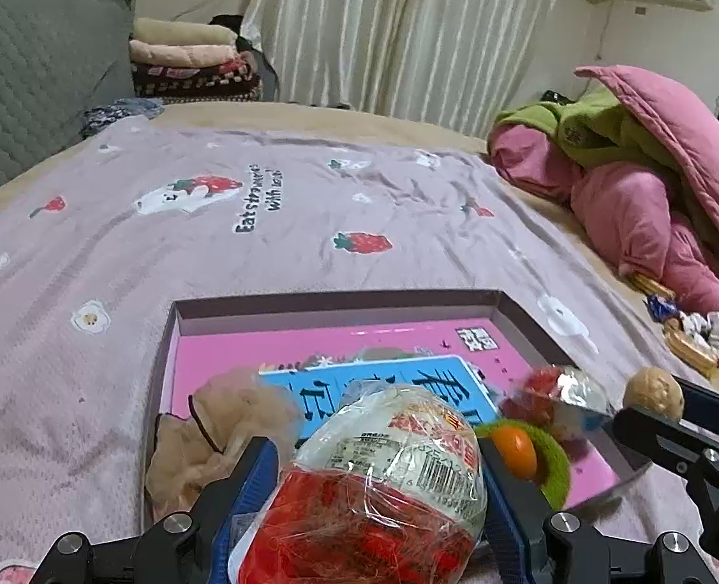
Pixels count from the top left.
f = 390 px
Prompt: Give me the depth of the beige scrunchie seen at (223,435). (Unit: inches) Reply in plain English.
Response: In camera coordinates, the beige scrunchie seen at (223,435) has a depth of 6.4 inches.

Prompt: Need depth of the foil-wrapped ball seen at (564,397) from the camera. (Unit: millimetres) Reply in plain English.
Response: The distance from the camera to the foil-wrapped ball seen at (564,397) is 220 millimetres.

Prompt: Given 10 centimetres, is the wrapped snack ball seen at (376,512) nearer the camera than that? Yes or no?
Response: Yes.

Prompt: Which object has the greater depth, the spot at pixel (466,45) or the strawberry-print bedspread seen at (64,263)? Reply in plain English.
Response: Depth comparison of the spot at pixel (466,45) and the strawberry-print bedspread seen at (64,263): the farther is the spot at pixel (466,45).

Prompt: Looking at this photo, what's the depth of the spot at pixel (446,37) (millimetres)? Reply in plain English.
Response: The camera sees the spot at pixel (446,37) at a depth of 2333 millimetres.

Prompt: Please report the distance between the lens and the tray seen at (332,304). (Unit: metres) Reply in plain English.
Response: Measured from the camera, the tray seen at (332,304) is 0.330 metres away.

